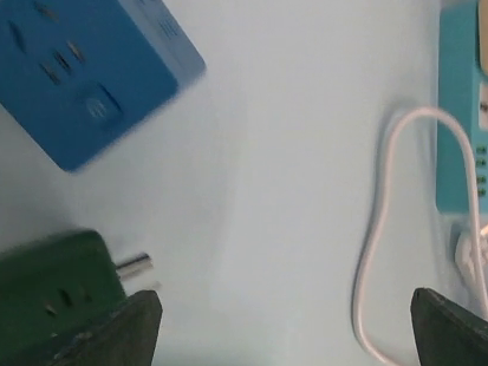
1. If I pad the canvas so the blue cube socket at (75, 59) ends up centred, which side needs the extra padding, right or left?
left
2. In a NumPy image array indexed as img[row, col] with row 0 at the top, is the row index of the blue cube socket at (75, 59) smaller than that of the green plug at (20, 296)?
yes
